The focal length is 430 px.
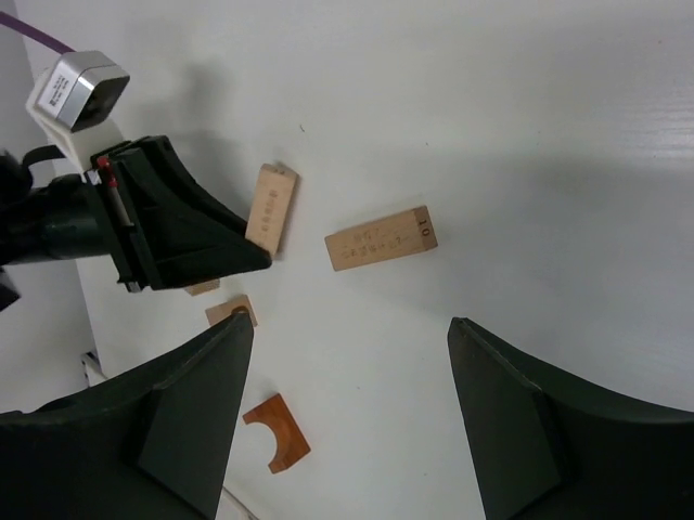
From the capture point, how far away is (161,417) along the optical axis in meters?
0.080

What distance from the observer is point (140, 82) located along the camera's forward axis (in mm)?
423

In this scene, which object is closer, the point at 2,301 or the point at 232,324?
the point at 232,324

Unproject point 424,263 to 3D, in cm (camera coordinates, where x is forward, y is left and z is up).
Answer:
(25.3, -4.1, 0.1)

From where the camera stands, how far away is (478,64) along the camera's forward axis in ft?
0.665

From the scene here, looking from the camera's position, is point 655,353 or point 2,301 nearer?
point 655,353

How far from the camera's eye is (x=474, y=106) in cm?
21.0

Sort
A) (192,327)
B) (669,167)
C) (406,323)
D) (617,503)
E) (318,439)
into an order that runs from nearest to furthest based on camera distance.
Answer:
(617,503), (669,167), (406,323), (318,439), (192,327)

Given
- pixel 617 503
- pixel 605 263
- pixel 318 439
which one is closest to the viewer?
pixel 617 503

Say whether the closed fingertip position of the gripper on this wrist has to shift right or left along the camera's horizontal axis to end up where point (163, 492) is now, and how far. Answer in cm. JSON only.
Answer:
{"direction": "left", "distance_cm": 3.4}

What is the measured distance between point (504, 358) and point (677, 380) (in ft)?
0.435

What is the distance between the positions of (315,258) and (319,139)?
86mm

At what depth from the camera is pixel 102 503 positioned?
2.48 inches

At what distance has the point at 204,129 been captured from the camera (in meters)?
0.369

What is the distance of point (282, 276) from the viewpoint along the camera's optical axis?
0.347 metres

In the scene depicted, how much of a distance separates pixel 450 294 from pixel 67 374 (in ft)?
2.946

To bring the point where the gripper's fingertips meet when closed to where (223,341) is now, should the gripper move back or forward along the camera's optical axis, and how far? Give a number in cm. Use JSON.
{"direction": "back", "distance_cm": 3.1}

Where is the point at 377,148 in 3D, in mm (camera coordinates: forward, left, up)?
(254, -14, 69)

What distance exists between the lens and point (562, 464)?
6.9cm

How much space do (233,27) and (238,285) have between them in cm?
21.3

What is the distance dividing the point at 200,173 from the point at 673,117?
0.352 m

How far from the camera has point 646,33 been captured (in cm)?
15.9

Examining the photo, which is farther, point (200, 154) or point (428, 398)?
point (200, 154)

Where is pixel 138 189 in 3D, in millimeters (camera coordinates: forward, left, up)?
(285, 146, 51)

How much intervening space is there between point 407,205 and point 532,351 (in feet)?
0.347

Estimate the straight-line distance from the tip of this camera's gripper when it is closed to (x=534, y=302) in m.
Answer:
0.114

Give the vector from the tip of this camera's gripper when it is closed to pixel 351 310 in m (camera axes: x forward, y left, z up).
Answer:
(0.155, -0.001, -0.011)
